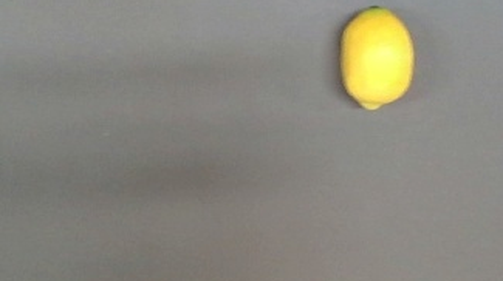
- Estimate the lemon at (375, 44)'s real width, not how big it looks in the image. I need it in cm. A rough figure will do.
- 6 cm
- Estimate how far from the lens the lemon at (375, 44) is. I need it in cm. A rough figure will do.
- 52 cm
